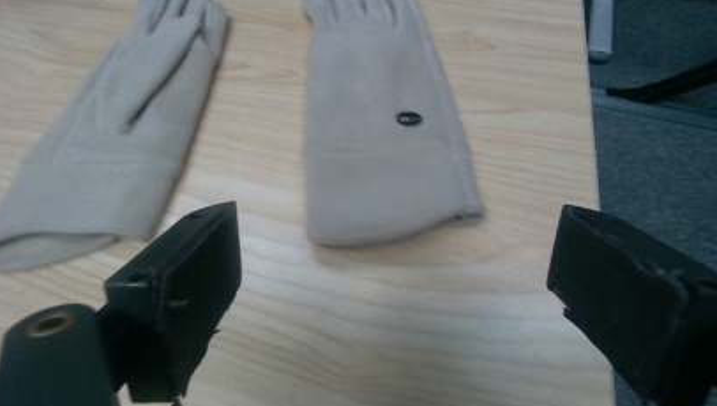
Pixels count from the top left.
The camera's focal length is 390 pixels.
Query: camera to the spot at pixel (x=352, y=376) distance pls
No need to be exact.
Result: 15 centimeters
Query: How far away from the viewer does the spot at pixel (x=281, y=336) sit? No need to be exact.
Result: 16 centimeters
Query: What's the straight distance from the spot at pixel (x=352, y=376) over to the spot at pixel (x=117, y=149)? No need to be exact.
Result: 18 centimeters
Query: How far is the spot at pixel (x=339, y=329) away from the spot at pixel (x=645, y=142)? No need to be exact.
Result: 119 centimeters
